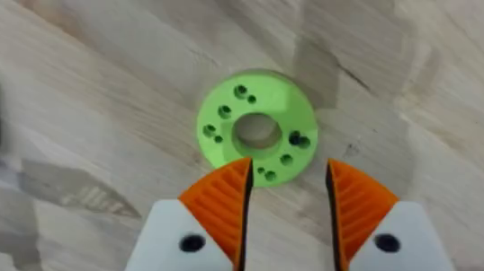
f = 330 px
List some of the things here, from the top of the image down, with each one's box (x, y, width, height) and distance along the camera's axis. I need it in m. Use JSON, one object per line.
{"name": "green round disc", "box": [197, 71, 121, 116], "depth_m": 0.223}
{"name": "black plastic part", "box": [289, 131, 11, 14], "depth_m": 0.242}

